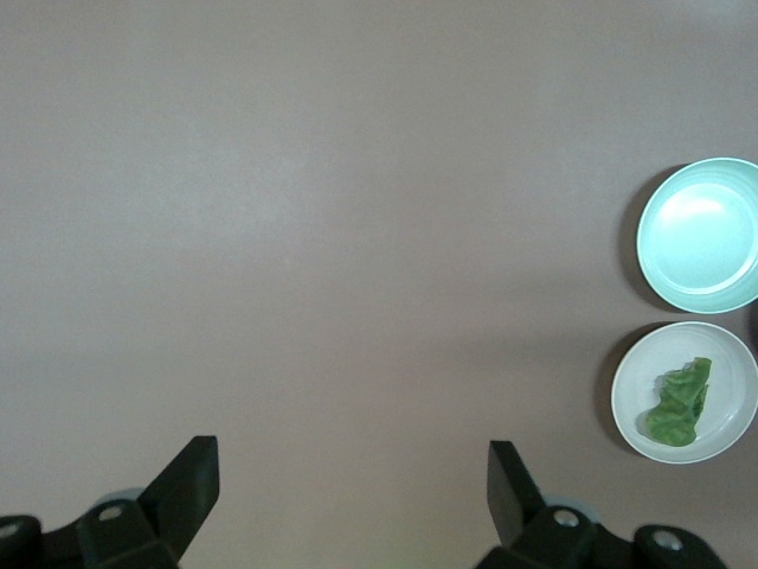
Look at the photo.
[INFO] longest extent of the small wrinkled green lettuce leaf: 11 cm
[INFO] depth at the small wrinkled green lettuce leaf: 60 cm
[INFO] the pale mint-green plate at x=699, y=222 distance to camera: 59 cm
